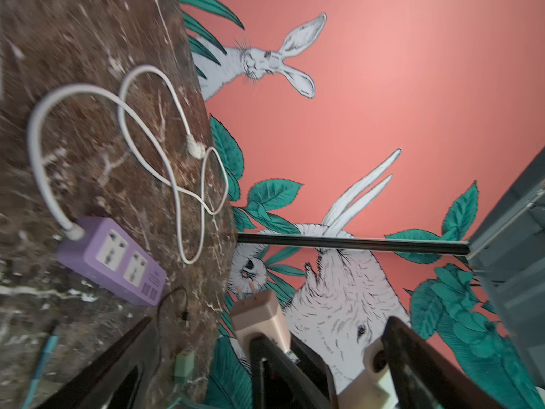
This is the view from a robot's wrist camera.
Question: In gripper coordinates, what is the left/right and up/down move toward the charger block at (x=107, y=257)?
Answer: It's 17.3cm to the left and 7.6cm down.

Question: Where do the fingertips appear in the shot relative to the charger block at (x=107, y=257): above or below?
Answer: In the shot, the fingertips are below the charger block at (x=107, y=257).

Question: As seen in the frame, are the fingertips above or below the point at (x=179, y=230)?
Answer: The fingertips appear below the point at (x=179, y=230) in the frame.

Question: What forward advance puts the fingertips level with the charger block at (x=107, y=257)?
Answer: 13.1cm more.

